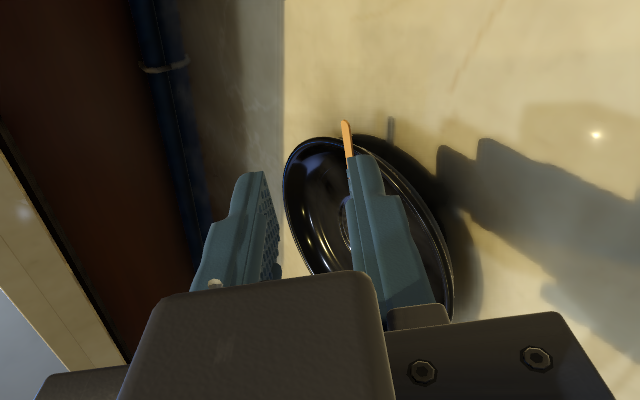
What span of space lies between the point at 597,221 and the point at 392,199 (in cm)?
9.8

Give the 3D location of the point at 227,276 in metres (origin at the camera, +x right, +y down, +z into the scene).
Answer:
(-0.024, 0.020, 0.105)

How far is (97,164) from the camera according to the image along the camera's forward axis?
508mm

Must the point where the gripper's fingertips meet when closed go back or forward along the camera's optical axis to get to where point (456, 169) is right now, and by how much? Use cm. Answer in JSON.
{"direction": "forward", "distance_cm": 4.9}

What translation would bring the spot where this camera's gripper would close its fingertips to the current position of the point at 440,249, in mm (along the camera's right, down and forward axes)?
(63, 27, 45)

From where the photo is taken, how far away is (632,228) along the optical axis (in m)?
0.15

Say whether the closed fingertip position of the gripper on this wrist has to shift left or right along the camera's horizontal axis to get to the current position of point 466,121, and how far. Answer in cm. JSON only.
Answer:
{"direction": "right", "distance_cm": 7.2}

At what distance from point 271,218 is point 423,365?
0.313 feet

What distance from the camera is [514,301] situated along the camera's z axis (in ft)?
0.70

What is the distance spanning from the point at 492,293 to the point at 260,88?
226 millimetres

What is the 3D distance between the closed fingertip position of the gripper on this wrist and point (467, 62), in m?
0.09

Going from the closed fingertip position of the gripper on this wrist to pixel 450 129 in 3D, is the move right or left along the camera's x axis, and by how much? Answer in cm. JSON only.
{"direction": "right", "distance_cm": 6.7}

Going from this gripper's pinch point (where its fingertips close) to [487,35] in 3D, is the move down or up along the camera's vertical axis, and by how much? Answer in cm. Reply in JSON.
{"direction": "up", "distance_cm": 6.5}

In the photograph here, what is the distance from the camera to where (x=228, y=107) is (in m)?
0.39

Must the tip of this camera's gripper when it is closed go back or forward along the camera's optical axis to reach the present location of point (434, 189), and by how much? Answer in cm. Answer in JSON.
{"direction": "forward", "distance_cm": 6.6}

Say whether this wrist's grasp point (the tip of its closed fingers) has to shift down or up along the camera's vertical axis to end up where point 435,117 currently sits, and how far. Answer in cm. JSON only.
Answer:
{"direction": "up", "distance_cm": 3.9}

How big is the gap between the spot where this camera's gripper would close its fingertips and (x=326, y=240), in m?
0.17

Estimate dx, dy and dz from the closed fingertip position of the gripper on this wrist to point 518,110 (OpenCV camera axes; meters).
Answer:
(0.086, -0.035, 0.011)

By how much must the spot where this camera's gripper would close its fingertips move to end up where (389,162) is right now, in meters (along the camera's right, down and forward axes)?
(0.045, -0.020, 0.086)

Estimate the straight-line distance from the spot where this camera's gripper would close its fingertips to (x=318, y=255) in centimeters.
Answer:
18.0
